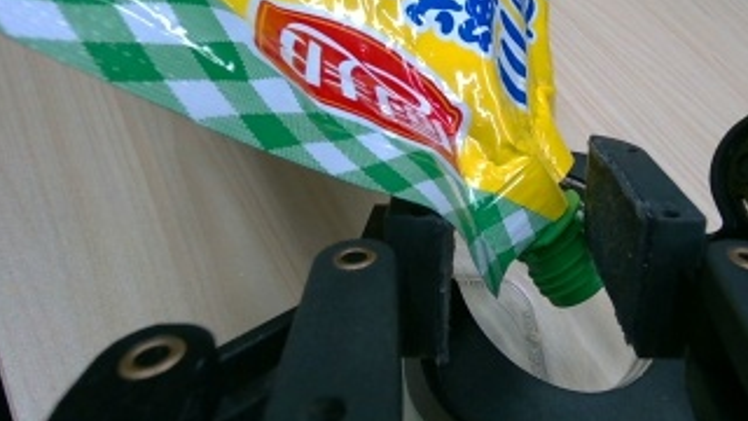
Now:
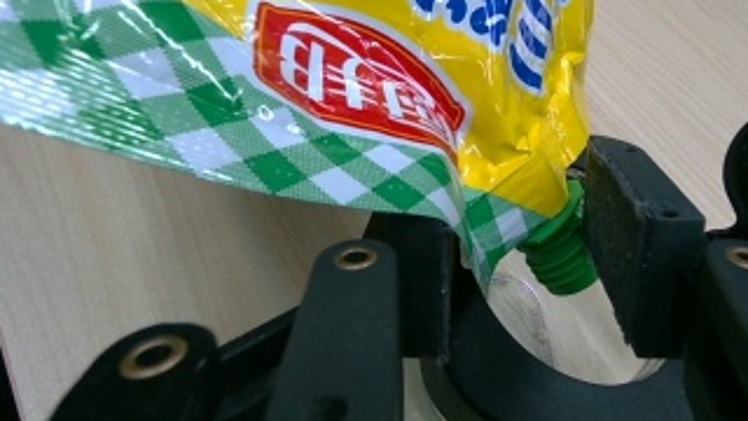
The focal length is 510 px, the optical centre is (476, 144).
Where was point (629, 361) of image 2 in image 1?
[622, 364]
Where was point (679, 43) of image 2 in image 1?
[675, 41]
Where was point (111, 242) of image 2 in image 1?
[104, 250]
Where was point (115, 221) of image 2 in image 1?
[109, 229]
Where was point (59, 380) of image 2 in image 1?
[53, 388]
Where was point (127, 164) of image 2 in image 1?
[120, 172]
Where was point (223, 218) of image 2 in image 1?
[216, 225]
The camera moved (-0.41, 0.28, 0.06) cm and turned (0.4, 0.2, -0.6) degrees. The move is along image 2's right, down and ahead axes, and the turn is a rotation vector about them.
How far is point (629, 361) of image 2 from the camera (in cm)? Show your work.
Same point in image 1: (622, 364)
Lens distortion: small
Without the rotation = (622, 364) rotated by (-0.4, -0.2, 0.6) degrees = (618, 370)
Shift in x = 618 - 629 = -11 px
Pixels from centre = 618 - 476 = 142 px
Depth = (focal length * move right - pixels from centre * move ahead) / shift = (510 * (-0.41) - 142 * 0.06) / (-11) = (-209.1 - 8.52) / (-11) = -217.62 / (-11) = 19.8 cm
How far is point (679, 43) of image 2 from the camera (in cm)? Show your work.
Same point in image 1: (675, 41)
Lens distortion: small
Without the rotation = (675, 41) rotated by (-0.4, -0.2, 0.6) degrees = (674, 47)
Shift in x = 674 - 679 = -5 px, too small to triangulate
Depth ≈ 39.1 cm
